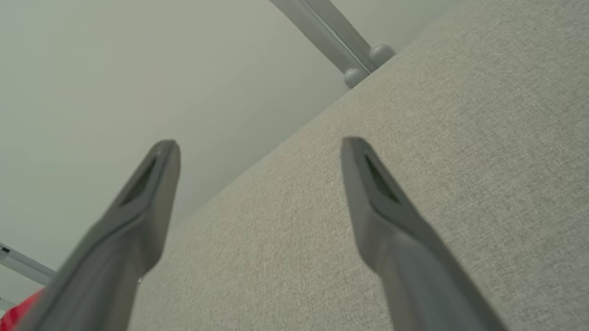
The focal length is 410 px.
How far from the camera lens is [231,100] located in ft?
2.505

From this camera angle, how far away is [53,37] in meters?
0.674

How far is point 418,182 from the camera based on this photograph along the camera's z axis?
30.1 cm

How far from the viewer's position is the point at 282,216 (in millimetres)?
388

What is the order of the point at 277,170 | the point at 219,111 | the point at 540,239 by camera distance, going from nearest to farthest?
the point at 540,239 → the point at 277,170 → the point at 219,111

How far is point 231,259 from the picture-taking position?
1.328ft

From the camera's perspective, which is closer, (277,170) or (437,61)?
(437,61)

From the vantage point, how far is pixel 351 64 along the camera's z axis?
730mm

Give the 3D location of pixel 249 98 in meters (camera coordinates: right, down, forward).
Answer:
(-0.087, -0.128, 0.763)

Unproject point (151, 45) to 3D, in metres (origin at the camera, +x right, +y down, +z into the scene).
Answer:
(-0.258, -0.217, 0.693)

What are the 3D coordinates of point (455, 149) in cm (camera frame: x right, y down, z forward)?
(11.1, -1.2, 29.7)

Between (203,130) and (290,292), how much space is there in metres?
0.537

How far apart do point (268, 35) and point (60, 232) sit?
27.89 inches

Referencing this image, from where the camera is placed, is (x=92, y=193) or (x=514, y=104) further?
(x=92, y=193)

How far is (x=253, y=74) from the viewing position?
0.734 metres

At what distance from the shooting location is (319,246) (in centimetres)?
32.8

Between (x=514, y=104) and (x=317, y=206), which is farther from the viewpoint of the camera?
(x=317, y=206)

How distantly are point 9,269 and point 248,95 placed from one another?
78.1 cm

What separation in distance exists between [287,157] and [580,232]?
0.948 ft

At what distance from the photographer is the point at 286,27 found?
68.5cm

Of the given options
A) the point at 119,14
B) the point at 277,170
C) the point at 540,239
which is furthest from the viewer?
the point at 119,14

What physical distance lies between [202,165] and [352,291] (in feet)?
2.020

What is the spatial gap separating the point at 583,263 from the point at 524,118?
10.1cm
